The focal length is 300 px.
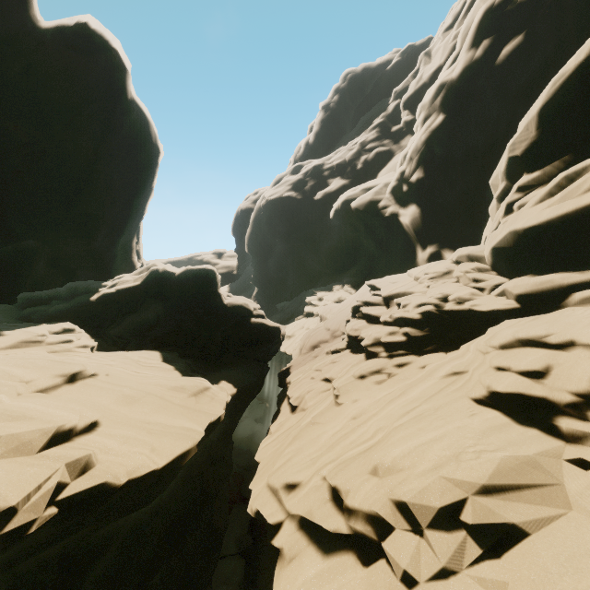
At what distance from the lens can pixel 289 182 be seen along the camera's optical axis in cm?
6125

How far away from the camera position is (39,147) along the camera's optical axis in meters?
22.9

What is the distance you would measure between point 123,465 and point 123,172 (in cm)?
2938

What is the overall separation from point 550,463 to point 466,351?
4723mm

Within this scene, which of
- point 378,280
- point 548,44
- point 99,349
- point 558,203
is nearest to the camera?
point 558,203

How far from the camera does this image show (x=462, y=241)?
2580 centimetres

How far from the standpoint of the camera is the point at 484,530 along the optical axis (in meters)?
4.50

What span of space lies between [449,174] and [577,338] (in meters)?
27.1

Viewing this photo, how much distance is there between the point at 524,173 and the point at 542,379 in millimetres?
9878

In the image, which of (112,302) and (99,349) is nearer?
(99,349)

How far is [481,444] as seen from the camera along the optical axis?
18.6 feet

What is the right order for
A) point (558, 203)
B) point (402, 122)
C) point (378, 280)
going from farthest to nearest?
point (402, 122)
point (378, 280)
point (558, 203)

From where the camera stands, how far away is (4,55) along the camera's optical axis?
21.3 meters

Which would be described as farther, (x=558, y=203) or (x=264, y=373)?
(x=264, y=373)

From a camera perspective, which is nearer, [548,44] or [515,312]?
[515,312]

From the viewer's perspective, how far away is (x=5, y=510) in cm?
380

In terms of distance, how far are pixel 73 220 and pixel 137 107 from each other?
38.2ft

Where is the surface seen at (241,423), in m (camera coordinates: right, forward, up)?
(-5.81, 31.77, -13.85)

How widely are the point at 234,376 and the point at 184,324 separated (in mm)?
4020

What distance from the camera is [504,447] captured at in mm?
5492

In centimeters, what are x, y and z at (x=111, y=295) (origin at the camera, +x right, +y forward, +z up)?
(-1028, 1648, -3)

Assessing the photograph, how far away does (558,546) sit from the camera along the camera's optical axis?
4.04m

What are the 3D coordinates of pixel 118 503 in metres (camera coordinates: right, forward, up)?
(-3.51, 5.87, -4.16)
